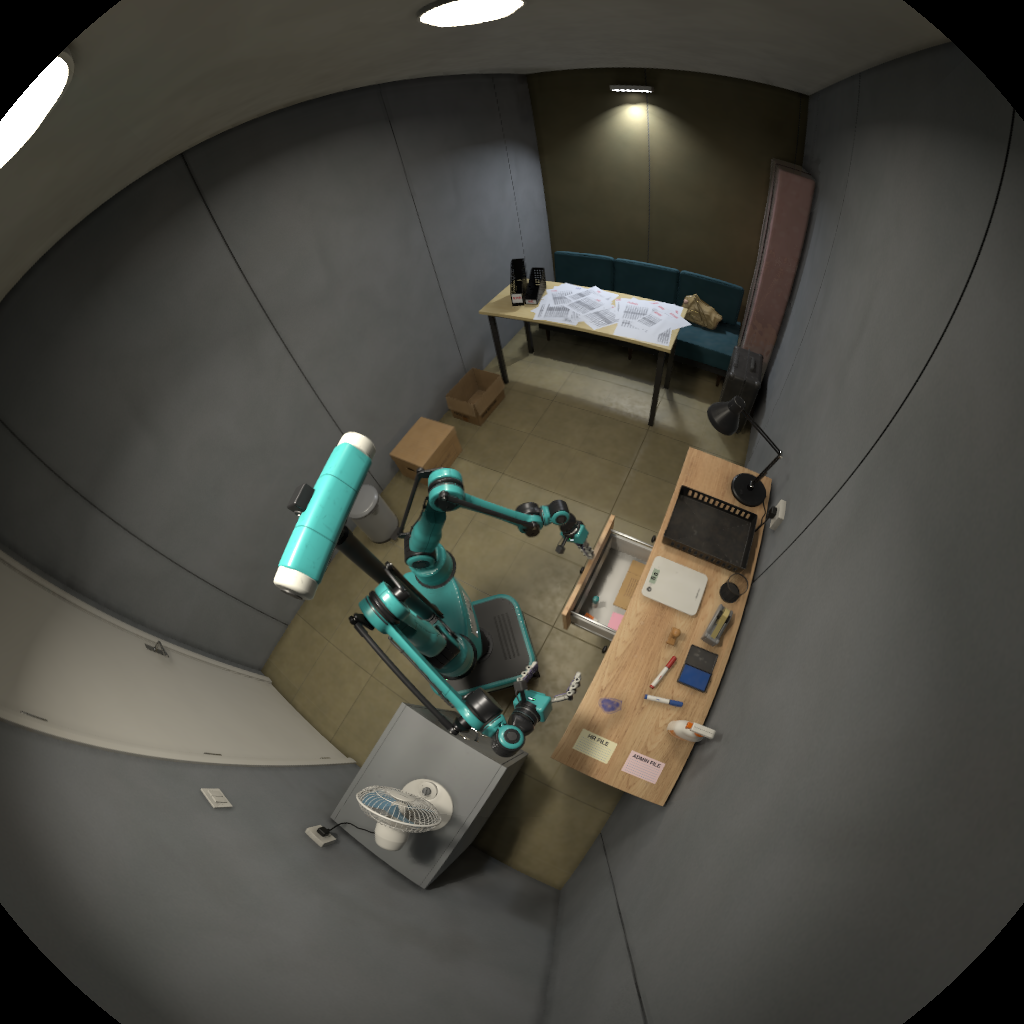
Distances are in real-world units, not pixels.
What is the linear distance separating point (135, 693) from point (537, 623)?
2017 millimetres

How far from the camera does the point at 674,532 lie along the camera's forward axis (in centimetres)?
142.2

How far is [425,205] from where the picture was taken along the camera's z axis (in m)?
1.95

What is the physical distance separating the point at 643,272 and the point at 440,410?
2.12 meters

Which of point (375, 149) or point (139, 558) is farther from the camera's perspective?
point (375, 149)

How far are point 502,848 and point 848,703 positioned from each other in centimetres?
189.7

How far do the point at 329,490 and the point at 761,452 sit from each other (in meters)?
2.23

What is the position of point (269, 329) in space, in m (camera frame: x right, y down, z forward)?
(-1.205, -0.907, 1.521)

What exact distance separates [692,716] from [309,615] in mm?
2364

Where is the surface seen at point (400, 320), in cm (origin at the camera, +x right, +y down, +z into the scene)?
(-73.5, -126.3, 227.7)

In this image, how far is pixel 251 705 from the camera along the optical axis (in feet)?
5.23

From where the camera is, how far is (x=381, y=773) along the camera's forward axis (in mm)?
1182

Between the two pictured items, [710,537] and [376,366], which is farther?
[376,366]

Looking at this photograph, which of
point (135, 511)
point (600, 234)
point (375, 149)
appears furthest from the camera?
point (600, 234)

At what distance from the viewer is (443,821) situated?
41.45 inches

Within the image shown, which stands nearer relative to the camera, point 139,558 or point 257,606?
point 139,558

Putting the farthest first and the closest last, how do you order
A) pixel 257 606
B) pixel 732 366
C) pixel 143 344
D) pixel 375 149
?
1. pixel 732 366
2. pixel 257 606
3. pixel 375 149
4. pixel 143 344

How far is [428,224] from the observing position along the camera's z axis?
2.06 metres

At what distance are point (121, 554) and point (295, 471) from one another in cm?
112.5

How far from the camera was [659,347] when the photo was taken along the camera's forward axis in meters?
2.10

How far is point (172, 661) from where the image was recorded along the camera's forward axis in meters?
1.30

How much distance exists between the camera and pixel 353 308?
1917mm

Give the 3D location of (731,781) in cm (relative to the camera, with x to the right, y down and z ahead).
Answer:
(51.1, 62.7, 64.8)
